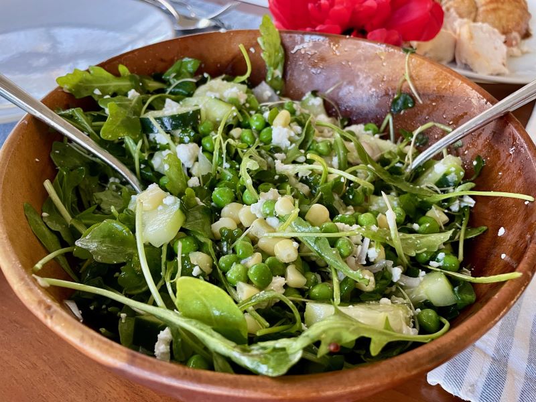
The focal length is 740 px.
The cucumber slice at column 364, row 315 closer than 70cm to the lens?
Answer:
Yes
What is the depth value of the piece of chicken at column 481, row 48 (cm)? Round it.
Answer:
53cm
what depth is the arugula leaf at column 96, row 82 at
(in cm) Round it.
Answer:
41cm
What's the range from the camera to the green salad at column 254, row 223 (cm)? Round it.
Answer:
36cm
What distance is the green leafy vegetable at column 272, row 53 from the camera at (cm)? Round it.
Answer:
45cm
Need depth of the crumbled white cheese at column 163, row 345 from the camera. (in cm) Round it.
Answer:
31cm
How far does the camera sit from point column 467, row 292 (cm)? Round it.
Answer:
34cm
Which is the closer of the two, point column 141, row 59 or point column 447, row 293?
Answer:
Point column 447, row 293
